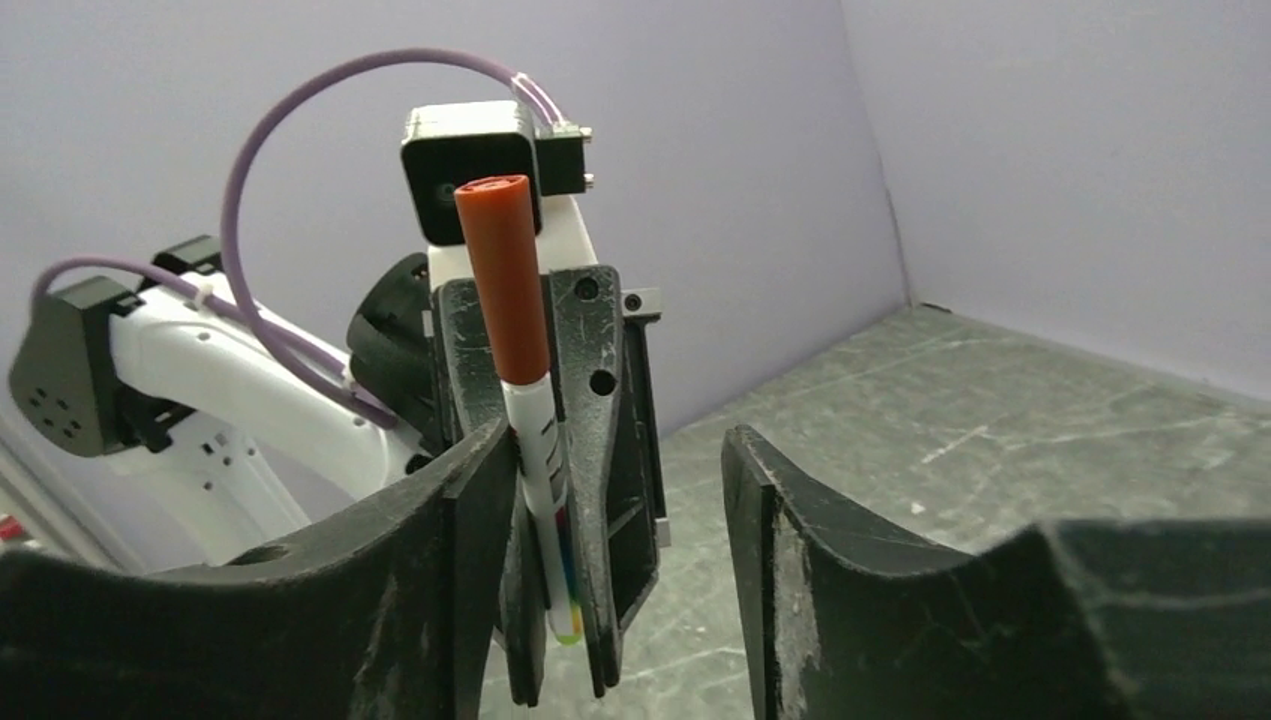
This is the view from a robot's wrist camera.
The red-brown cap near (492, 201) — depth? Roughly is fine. 4 inches
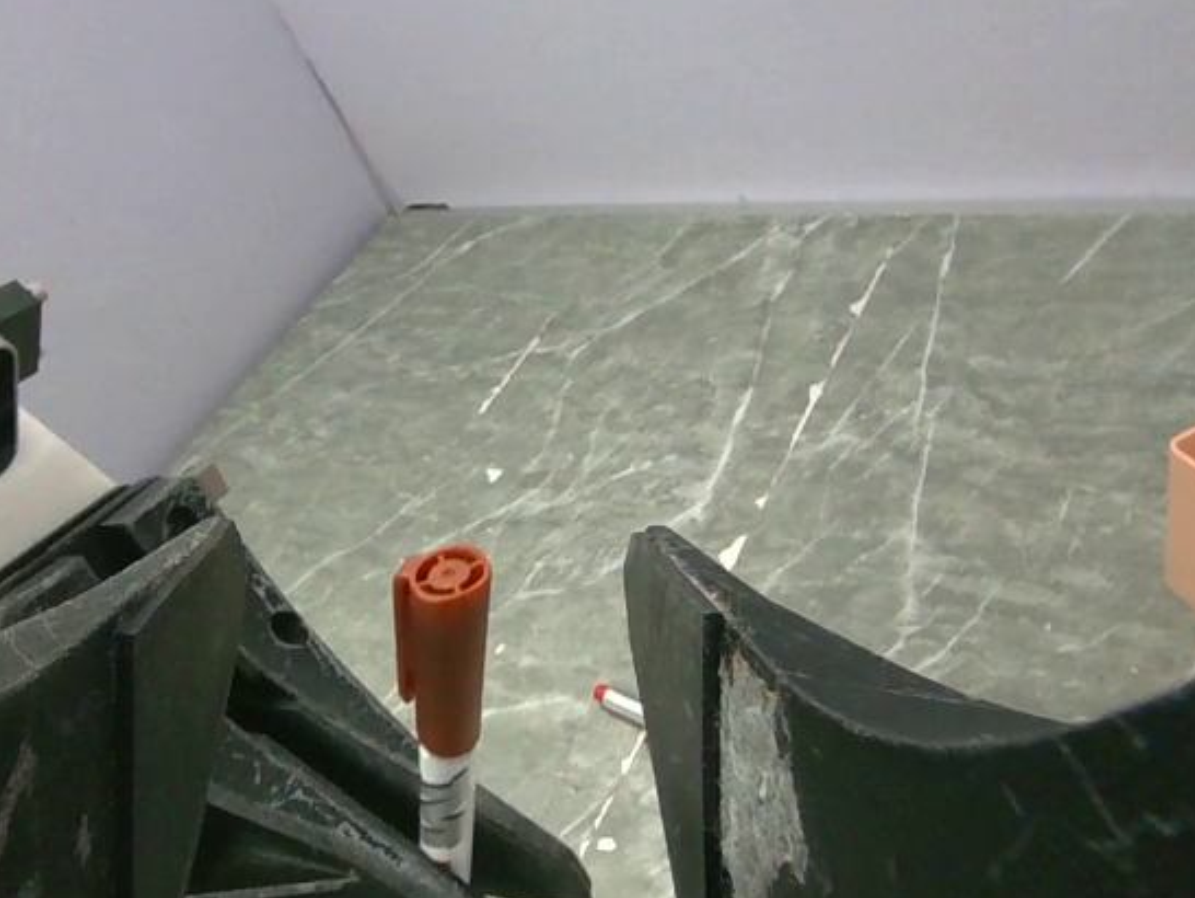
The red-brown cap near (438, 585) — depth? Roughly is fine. 5 inches
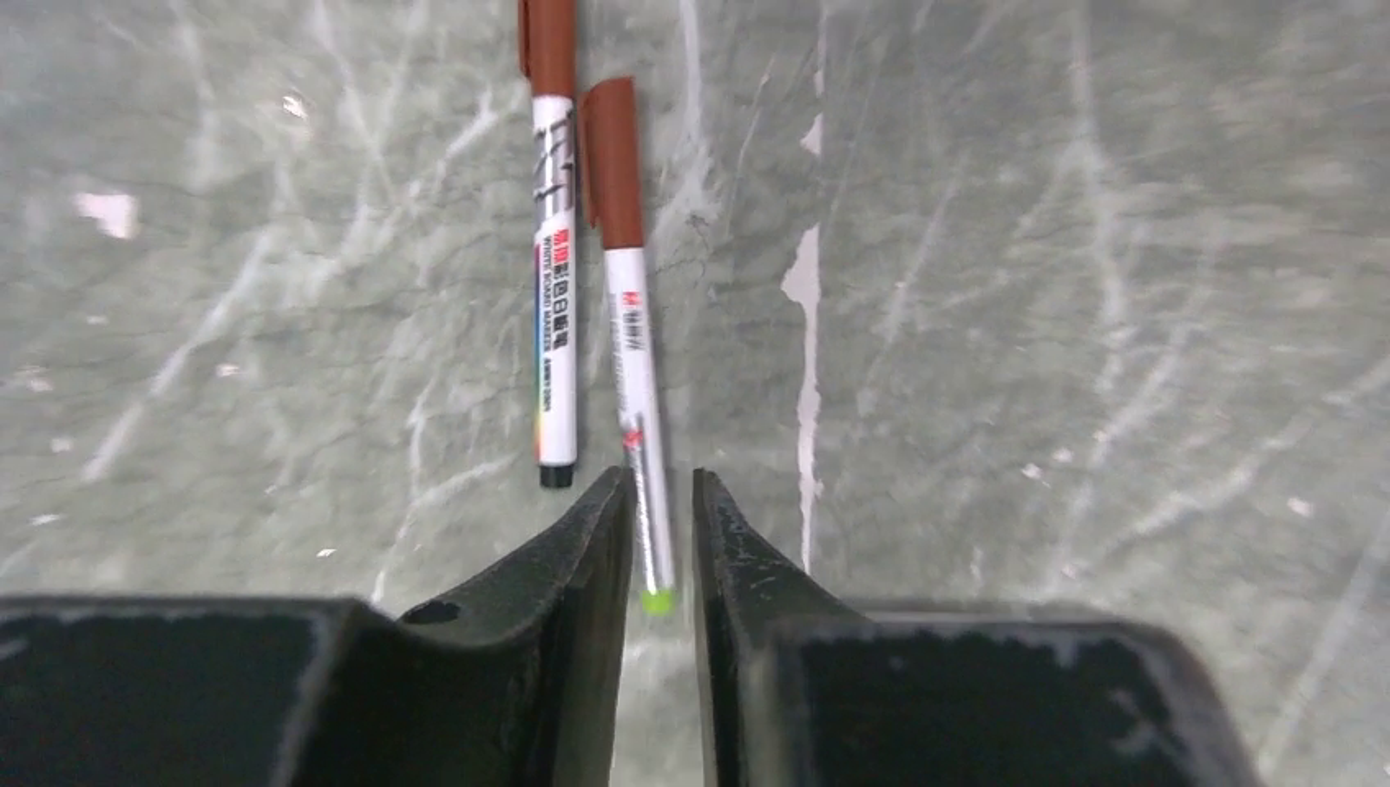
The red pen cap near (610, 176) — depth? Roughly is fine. 7 inches
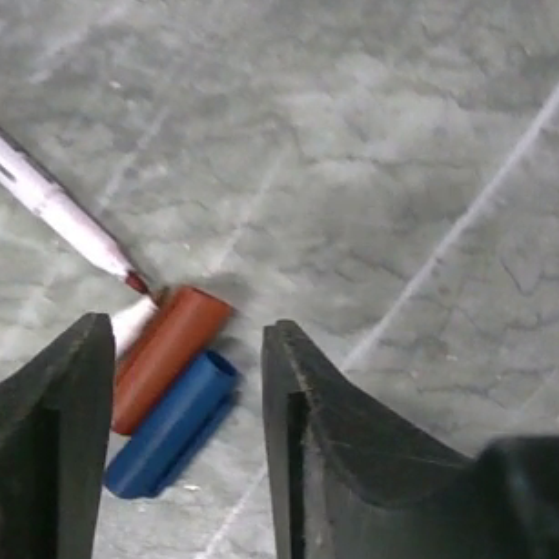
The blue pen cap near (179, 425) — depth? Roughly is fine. 7 inches
